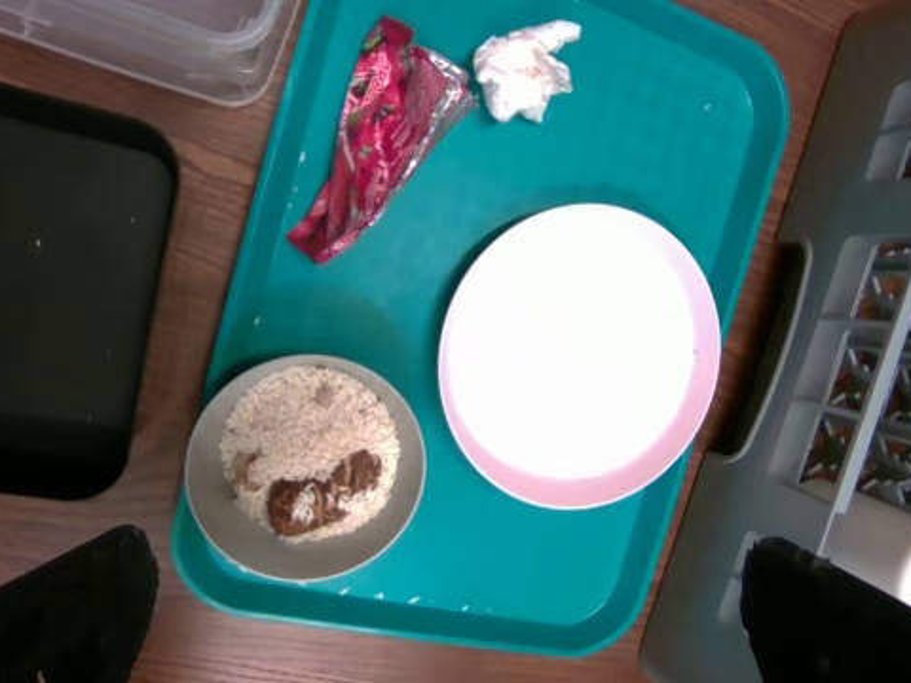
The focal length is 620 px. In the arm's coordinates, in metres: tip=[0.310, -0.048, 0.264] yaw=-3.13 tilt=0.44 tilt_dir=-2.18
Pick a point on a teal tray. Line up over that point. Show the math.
Teal tray: at (507, 575)
Where the gripper would land: (329, 357)
Gap right in the picture ≈ 0.113 m
Gap up in the picture ≈ -0.148 m
Picture right, in the arm's axes = (cos(yaw), sin(yaw)) = (cos(-3.13), sin(-3.13)) = (-1.000, -0.012)
Picture up, in the arm's axes = (-sin(yaw), cos(yaw)) = (0.012, -1.000)
Move = gap right * picture right + gap up * picture up = 0.113 * (-1.000, -0.012) + (-0.148) * (0.012, -1.000) = (-0.115, 0.147) m
New position = tip + move = (0.310, -0.048) + (-0.115, 0.147) = (0.195, 0.099) m
Distance to move = sqrt((-0.115)^2 + 0.147^2) = 0.187 m
Lined up to begin with (within 0.02 m)? 0.187 >= 0.02, so no
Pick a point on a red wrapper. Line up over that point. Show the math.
Red wrapper: at (409, 97)
Where the gripper would land: (329, 357)
Gap right in the picture ≈ 0.042 m
Gap up in the picture ≈ 0.140 m
Picture right, in the arm's axes = (cos(yaw), sin(yaw)) = (cos(-3.13), sin(-3.13)) = (-1.000, -0.012)
Picture up, in the arm's axes = (-sin(yaw), cos(yaw)) = (0.012, -1.000)
Move = gap right * picture right + gap up * picture up = 0.042 * (-1.000, -0.012) + 0.140 * (0.012, -1.000) = (-0.040, -0.141) m
New position = tip + move = (0.310, -0.048) + (-0.040, -0.141) = (0.270, -0.189) m
Distance to move = sqrt((-0.040)^2 + (-0.141)^2) = 0.147 m
Lined up to begin with (within 0.02 m)? 0.147 >= 0.02, so no
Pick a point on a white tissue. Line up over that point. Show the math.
White tissue: at (522, 74)
Where the gripper would land: (329, 357)
Gap right in the picture ≈ 0.104 m
Gap up in the picture ≈ 0.156 m
Picture right, in the arm's axes = (cos(yaw), sin(yaw)) = (cos(-3.13), sin(-3.13)) = (-1.000, -0.012)
Picture up, in the arm's axes = (-sin(yaw), cos(yaw)) = (0.012, -1.000)
Move = gap right * picture right + gap up * picture up = 0.104 * (-1.000, -0.012) + 0.156 * (0.012, -1.000) = (-0.102, -0.157) m
New position = tip + move = (0.310, -0.048) + (-0.102, -0.157) = (0.208, -0.205) m
Distance to move = sqrt((-0.102)^2 + (-0.157)^2) = 0.187 m
Lined up to begin with (within 0.02 m)? 0.187 >= 0.02, so no
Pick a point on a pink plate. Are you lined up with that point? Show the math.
Pink plate: at (577, 357)
Where the gripper would land: (329, 357)
Gap right in the picture ≈ 0.154 m
Gap up in the picture ≈ -0.005 m
Picture right, in the arm's axes = (cos(yaw), sin(yaw)) = (cos(-3.13), sin(-3.13)) = (-1.000, -0.012)
Picture up, in the arm's axes = (-sin(yaw), cos(yaw)) = (0.012, -1.000)
Move = gap right * picture right + gap up * picture up = 0.154 * (-1.000, -0.012) + (-0.005) * (0.012, -1.000) = (-0.154, 0.003) m
New position = tip + move = (0.310, -0.048) + (-0.154, 0.003) = (0.156, -0.045) m
Distance to move = sqrt((-0.154)^2 + 0.003^2) = 0.154 m
Lined up (within 0.02 m)? 0.154 >= 0.02, so no
